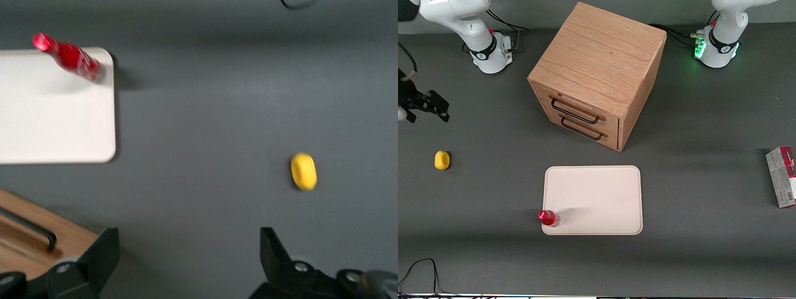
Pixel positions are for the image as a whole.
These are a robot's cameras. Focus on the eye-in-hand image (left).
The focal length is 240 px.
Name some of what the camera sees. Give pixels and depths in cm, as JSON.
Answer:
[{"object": "cream tray", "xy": [50, 119], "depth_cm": 57.4}, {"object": "coke bottle", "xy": [70, 56], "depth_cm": 44.7}]

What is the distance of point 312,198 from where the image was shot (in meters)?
0.584

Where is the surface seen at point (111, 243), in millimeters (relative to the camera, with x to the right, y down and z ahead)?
(-49, 50, 129)

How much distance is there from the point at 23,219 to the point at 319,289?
554 mm

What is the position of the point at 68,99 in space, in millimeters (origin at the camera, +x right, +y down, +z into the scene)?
(-321, -121, 572)

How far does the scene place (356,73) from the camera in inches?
22.50

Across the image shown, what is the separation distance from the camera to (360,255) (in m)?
0.590

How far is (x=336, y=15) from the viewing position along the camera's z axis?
566 mm

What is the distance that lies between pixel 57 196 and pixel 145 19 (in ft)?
1.568

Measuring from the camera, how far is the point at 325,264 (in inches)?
23.24

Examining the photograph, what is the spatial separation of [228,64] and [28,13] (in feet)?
1.605

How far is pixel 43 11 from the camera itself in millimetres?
564

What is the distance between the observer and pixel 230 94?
57.3 cm

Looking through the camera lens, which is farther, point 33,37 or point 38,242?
point 33,37

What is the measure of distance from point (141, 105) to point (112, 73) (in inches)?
4.00

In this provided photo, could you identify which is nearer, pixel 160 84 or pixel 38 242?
pixel 38 242

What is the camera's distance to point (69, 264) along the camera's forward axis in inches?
3.92
